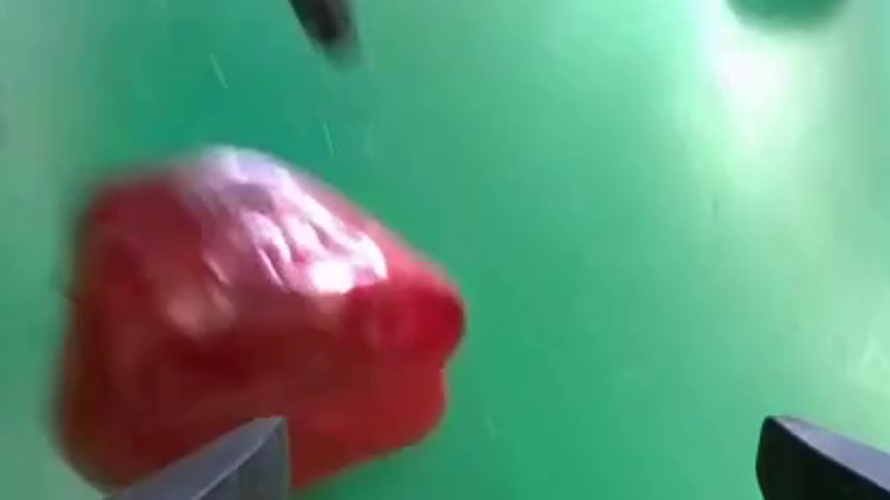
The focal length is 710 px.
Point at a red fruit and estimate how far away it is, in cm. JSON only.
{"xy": [258, 308], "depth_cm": 13.0}
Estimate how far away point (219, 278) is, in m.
0.128
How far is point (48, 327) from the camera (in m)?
0.184
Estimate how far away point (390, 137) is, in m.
0.238
